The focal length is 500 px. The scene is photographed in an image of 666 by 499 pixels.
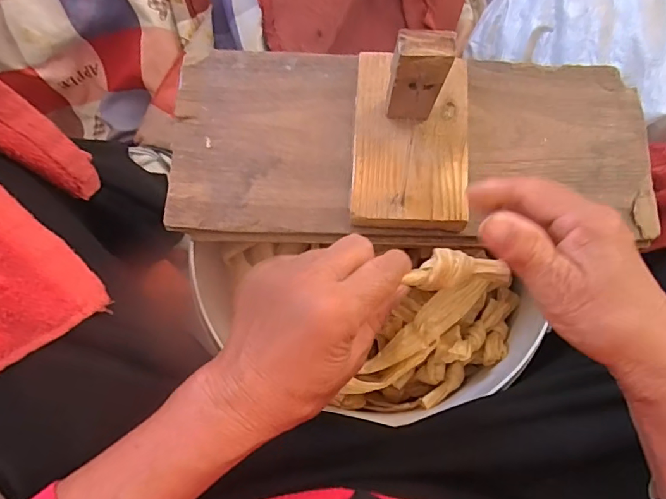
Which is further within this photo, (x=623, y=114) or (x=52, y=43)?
(x=52, y=43)

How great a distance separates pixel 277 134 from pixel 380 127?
3.31 inches

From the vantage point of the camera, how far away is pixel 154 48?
623 mm

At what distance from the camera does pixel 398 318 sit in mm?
458

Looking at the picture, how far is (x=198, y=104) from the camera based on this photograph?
16.32 inches

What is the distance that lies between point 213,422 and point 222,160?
0.707 feet

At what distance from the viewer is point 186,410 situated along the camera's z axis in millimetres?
264

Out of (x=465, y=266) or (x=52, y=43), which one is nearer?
(x=465, y=266)

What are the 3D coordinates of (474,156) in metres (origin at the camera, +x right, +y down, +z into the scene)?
(0.116, -0.076, 0.396)

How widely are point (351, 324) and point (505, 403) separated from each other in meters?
0.16

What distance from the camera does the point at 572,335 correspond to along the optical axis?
246 millimetres

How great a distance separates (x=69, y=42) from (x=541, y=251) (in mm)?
618

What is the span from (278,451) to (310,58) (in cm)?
31.3

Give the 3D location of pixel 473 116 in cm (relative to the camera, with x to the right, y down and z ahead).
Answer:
(11.7, -11.0, 40.3)

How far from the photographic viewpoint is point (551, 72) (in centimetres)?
41.3

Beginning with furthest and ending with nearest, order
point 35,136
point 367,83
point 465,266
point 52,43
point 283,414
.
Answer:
point 52,43 → point 367,83 → point 35,136 → point 465,266 → point 283,414

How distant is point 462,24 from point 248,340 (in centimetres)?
68.2

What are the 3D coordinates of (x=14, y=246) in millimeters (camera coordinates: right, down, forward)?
(-182, -2, 300)

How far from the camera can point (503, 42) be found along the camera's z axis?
62.8cm

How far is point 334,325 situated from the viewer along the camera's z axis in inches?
9.81

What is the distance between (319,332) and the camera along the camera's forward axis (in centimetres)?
25.0

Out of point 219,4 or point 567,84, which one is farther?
point 219,4

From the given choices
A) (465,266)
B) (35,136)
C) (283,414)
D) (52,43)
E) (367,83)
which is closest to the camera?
(283,414)
